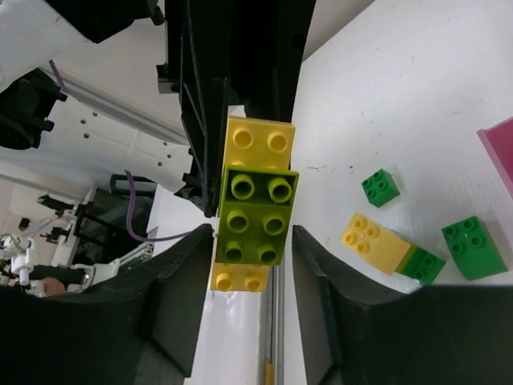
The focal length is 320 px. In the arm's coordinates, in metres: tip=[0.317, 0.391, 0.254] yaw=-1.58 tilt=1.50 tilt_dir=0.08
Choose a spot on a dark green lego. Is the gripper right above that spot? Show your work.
Dark green lego: at (478, 260)
Where the gripper would land: (251, 230)
Gap right in the picture ~ 0.038 m
Gap up in the picture ~ 0.032 m (measured in the arm's xy plane; from this camera angle, the point appears below the landing spot)
Picture right, in the arm's axes = (cos(yaw), sin(yaw)) = (cos(-1.58), sin(-1.58)) = (-0.009, -1.000)
Picture up, in the arm's axes = (-sin(yaw), cos(yaw)) = (1.000, -0.009)
Move = gap right * picture right + gap up * picture up = 0.038 * (-0.009, -1.000) + 0.032 * (1.000, -0.009) = (0.032, -0.038) m
Target = tip + move = (0.317, 0.391) + (0.032, -0.038) = (0.349, 0.353) m
Distance to move = sqrt(0.032**2 + (-0.038)**2) = 0.050 m
Lined up (within 0.02 m)? 0.050 >= 0.02, so no
